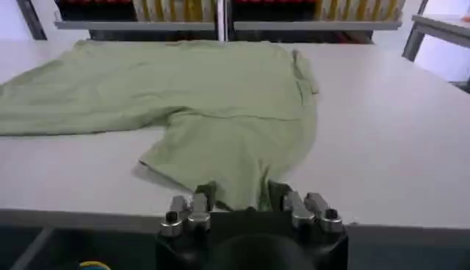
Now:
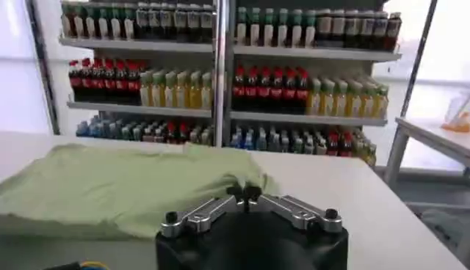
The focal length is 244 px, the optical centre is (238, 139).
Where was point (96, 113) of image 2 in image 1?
[87, 34]
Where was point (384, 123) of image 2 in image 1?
[398, 26]
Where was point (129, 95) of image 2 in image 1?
[122, 8]
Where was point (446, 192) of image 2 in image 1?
hidden
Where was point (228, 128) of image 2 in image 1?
[231, 39]
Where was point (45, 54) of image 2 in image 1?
out of view
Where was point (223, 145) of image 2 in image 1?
hidden
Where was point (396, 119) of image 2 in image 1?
[413, 16]
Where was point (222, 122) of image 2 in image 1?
[226, 33]
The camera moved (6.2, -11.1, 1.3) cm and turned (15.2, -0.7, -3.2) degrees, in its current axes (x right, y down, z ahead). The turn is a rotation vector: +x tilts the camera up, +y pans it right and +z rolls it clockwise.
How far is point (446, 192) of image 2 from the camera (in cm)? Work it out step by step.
In image 1: hidden, so can't triangulate
Depth ≈ 203.5 cm
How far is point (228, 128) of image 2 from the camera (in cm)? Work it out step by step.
In image 1: (231, 39)
Lens distortion: small
With the camera's turn undone = (231, 39) rotated by (-15.2, 0.7, 3.2) degrees = (238, 109)
Parallax in y = 109 - 128 = -19 px
Pixels from centre = 109 - 139 = -30 px
Depth = (focal length * move down - pixels from centre * move ahead) / parallax = (244 * (-11.1) - (-30) * 1.3) / (-19) = (-2708.4 - (-39)) / (-19) = -2669.4 / (-19) = 140.5 cm
